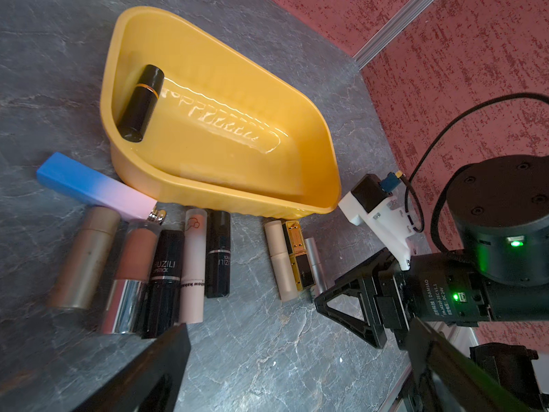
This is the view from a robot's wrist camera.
the storage box @ <221, 194> lateral side vs the fingertips: left
axial distance tip to the storage box @ <221, 194>: 0.108 metres
wrist image vertical delta from the tool axis to the storage box @ <221, 194>: up: 0.010 metres
